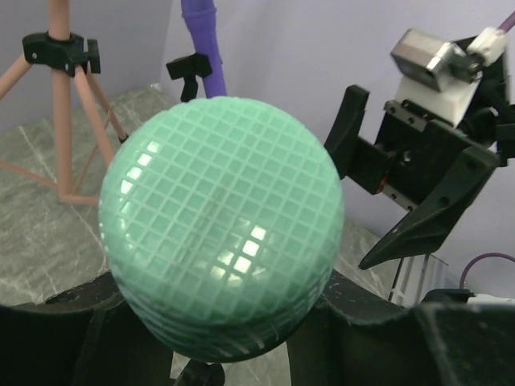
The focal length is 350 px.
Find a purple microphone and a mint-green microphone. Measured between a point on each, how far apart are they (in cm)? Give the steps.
Purple microphone: at (195, 15), depth ~ 46.9 cm
Mint-green microphone: at (222, 209), depth ~ 6.5 cm
Gap in the image plane ~ 25.5 cm
Depth gap = 46.9 - 6.5 = 40.4 cm
Distance = sqrt(gap in the image plane**2 + depth gap**2) = sqrt(25.5**2 + 40.4**2) = 47.8 cm
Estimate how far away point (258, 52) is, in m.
0.72
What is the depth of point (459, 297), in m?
0.44
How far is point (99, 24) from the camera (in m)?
0.65
